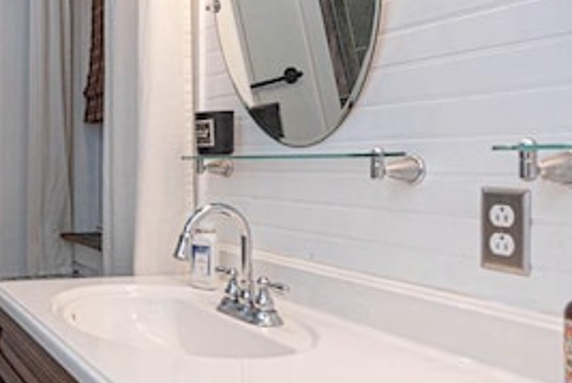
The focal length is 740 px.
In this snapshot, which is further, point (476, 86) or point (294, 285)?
point (294, 285)

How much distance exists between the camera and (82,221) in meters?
2.76

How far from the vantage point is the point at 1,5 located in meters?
2.78

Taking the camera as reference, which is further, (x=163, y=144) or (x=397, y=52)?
(x=163, y=144)

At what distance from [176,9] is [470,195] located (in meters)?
1.00

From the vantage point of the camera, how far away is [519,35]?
1.06m

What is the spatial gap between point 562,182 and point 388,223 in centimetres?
34

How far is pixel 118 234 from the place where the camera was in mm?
1961

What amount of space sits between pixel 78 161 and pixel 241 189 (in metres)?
1.24

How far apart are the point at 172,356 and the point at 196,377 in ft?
0.37

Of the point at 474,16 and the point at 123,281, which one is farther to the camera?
the point at 123,281

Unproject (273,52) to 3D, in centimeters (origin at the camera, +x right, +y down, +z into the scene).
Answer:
(-3, -30, 160)

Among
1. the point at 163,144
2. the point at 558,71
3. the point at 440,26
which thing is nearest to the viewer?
the point at 558,71

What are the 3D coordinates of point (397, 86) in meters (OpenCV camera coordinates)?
(0.17, -0.17, 1.27)

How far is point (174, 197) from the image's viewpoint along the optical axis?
1.84m

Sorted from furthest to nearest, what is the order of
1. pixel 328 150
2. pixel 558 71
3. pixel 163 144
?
1. pixel 163 144
2. pixel 328 150
3. pixel 558 71

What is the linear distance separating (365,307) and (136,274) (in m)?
0.71

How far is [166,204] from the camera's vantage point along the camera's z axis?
1.83m

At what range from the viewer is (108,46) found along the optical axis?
204cm

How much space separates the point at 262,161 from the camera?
1648mm

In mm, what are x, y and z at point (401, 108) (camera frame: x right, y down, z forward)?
(178, -135, 1261)

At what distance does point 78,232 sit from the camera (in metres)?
2.72

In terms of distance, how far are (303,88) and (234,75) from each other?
0.27 meters
